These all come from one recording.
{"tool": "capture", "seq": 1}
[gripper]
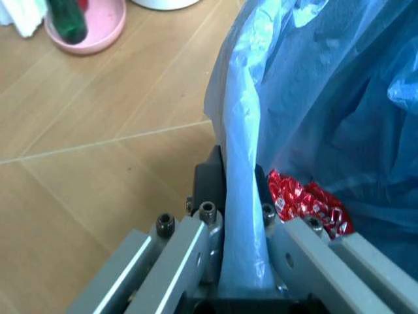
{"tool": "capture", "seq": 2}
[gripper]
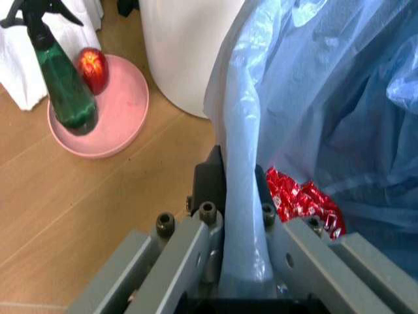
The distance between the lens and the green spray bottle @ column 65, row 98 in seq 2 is 15.9 in.
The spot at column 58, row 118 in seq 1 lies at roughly 19.2 in from the camera.
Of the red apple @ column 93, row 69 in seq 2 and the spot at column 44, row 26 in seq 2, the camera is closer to the spot at column 44, row 26 in seq 2.
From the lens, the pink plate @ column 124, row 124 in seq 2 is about 19.0 in away.
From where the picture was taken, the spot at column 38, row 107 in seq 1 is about 19.5 in away.
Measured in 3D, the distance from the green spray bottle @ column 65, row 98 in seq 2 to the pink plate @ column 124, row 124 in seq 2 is 4.7 in.
